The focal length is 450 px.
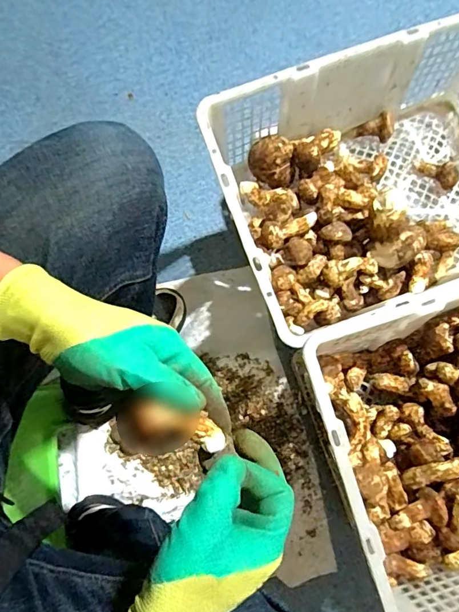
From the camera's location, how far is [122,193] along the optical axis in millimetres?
404

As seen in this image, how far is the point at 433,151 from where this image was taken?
0.801 meters

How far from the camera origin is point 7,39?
3.589 feet

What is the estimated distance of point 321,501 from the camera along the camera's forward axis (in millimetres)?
808

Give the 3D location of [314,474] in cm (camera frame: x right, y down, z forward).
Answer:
(16.5, 32.5, 82.0)

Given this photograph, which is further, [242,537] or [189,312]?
[189,312]

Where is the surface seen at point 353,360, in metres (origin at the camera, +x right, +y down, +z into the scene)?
(0.179, 0.082, 0.631)

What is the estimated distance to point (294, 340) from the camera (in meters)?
0.555

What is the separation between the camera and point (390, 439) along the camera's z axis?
614 mm

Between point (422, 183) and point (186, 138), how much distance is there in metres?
0.502

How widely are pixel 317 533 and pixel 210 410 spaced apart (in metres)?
0.580

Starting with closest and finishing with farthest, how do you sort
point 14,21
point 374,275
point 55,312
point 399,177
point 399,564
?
point 55,312
point 399,564
point 374,275
point 399,177
point 14,21

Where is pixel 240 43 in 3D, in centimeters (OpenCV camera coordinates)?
(2.8, -58.6, 108.3)

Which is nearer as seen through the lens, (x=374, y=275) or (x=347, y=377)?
(x=347, y=377)

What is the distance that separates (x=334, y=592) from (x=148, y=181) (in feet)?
2.544

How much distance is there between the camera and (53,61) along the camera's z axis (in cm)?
106.9

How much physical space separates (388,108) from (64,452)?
0.835m

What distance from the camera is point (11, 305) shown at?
1.068 feet

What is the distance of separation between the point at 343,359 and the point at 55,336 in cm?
42.0

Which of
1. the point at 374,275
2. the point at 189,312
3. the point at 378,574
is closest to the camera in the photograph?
the point at 378,574

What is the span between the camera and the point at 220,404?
0.361 metres

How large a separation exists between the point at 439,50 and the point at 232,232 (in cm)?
46.0

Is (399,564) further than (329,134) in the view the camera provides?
No
